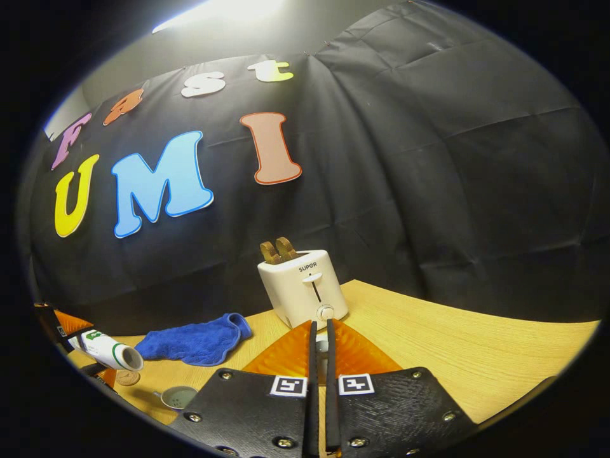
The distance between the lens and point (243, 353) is 32.3 centimetres.
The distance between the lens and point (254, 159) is 63.1 centimetres.
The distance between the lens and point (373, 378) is 5.7 centimetres.
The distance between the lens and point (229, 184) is 58.9 centimetres.
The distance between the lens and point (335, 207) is 69.1 centimetres.
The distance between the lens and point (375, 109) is 50.0 centimetres.
